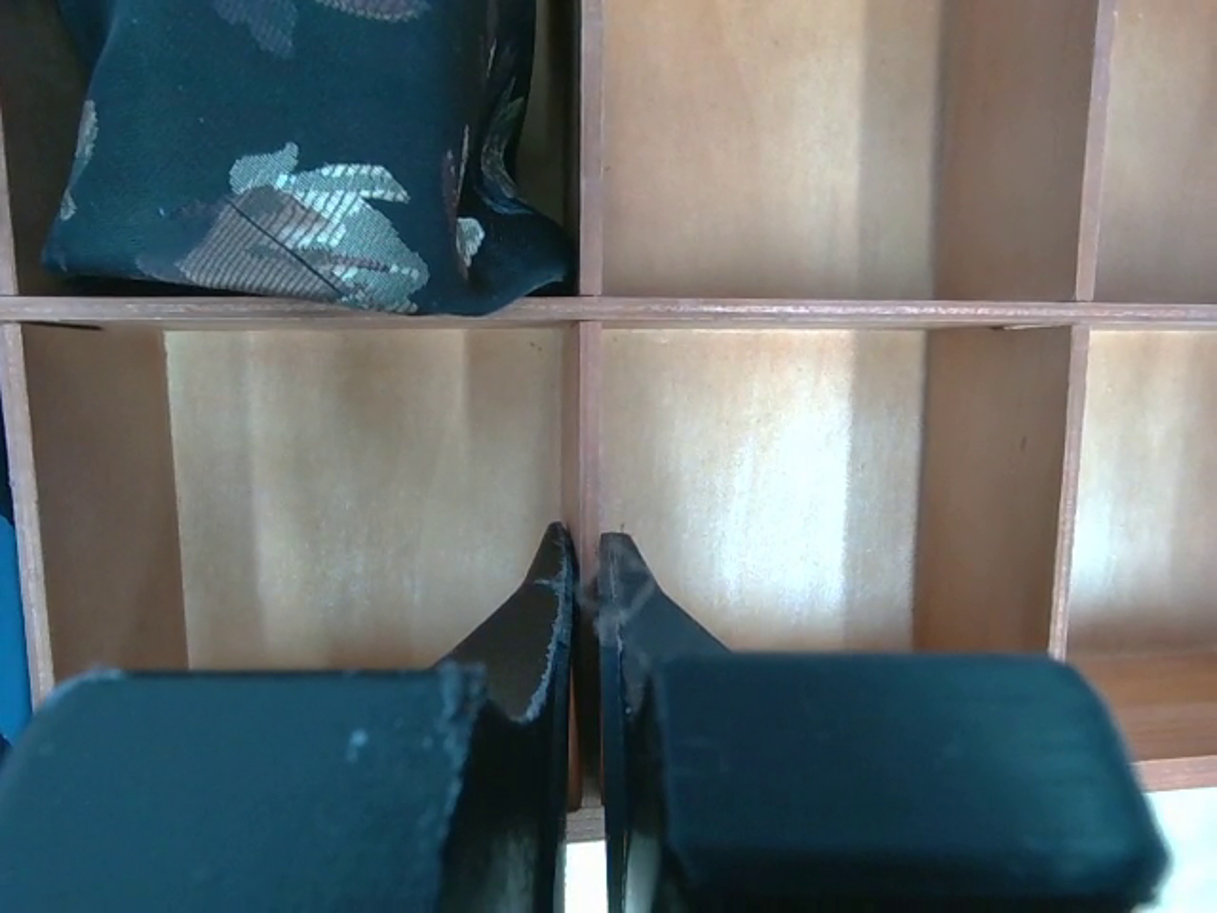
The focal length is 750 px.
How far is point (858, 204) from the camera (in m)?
0.164
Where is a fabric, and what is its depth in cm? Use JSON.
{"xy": [314, 151], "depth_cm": 10.1}
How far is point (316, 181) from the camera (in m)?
0.101
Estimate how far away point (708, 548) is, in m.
0.170
